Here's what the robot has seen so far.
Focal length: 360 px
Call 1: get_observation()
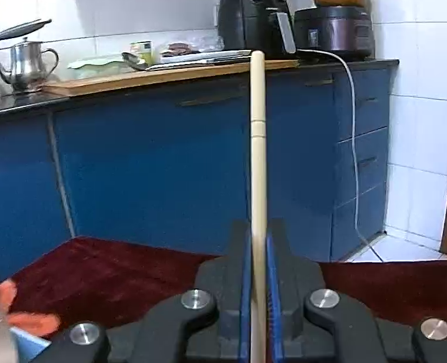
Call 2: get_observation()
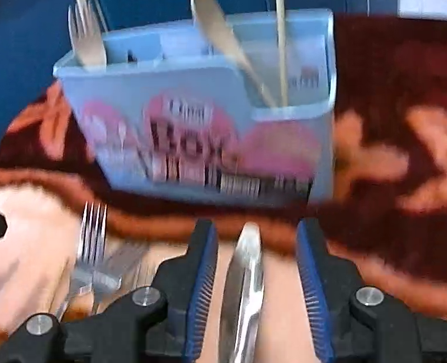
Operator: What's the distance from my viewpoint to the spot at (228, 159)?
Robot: 229 mm
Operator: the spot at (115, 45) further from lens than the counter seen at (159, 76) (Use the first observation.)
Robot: yes
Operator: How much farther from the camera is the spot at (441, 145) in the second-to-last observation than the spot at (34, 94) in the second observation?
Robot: 497 mm
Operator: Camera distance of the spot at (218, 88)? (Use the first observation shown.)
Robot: 832 mm
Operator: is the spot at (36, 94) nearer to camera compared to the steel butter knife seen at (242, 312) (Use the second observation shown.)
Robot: no
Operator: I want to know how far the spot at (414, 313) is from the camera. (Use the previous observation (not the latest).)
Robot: 297 mm
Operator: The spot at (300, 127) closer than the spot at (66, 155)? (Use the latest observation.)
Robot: yes
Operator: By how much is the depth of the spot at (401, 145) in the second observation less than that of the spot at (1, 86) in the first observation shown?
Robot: 673 mm
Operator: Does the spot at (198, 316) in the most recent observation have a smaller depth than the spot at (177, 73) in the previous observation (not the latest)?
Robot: yes
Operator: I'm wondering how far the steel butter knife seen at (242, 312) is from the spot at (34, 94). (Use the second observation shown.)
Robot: 725 mm
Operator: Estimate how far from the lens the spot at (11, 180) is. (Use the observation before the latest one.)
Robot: 609 mm
